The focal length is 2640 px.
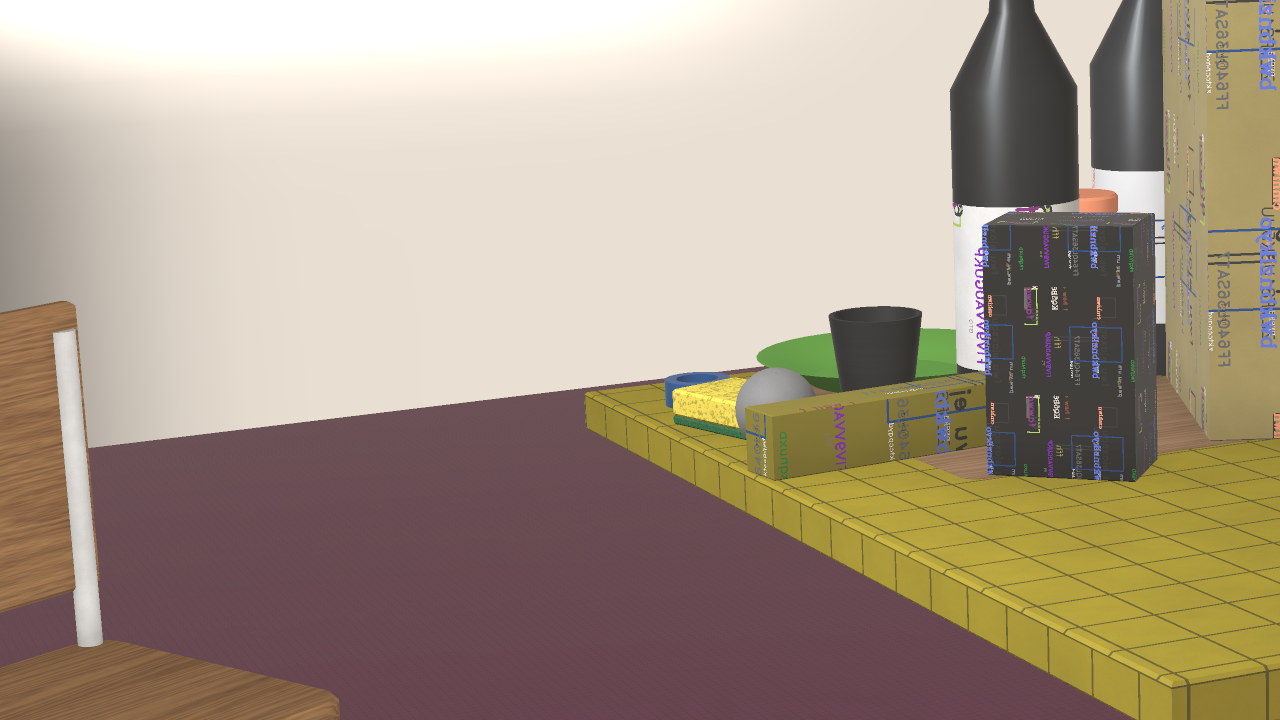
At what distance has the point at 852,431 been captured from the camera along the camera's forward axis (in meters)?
1.733

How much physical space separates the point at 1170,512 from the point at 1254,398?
20.5 centimetres

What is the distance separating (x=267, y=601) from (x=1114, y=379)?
11.000 feet

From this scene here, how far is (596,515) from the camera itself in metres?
5.352

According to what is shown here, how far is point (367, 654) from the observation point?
447.4 centimetres

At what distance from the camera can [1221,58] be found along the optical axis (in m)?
1.717

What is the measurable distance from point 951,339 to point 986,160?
310mm

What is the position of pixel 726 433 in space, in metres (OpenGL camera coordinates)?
(0.061, -0.052, -1.854)

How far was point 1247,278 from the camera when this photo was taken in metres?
1.743

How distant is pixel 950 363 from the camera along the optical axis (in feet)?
6.738

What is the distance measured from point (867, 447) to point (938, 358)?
34.4 cm

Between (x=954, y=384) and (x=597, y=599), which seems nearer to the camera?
(x=954, y=384)

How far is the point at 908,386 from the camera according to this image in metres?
1.776

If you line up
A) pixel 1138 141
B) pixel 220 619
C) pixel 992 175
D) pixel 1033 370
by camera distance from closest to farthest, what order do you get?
pixel 1033 370 → pixel 992 175 → pixel 1138 141 → pixel 220 619

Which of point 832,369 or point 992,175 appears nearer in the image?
point 992,175

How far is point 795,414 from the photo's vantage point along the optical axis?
67.40 inches

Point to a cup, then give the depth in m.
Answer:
[875,345], 1.844 m

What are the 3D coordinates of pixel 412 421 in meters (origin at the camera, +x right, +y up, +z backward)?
(-0.549, -0.148, -6.356)
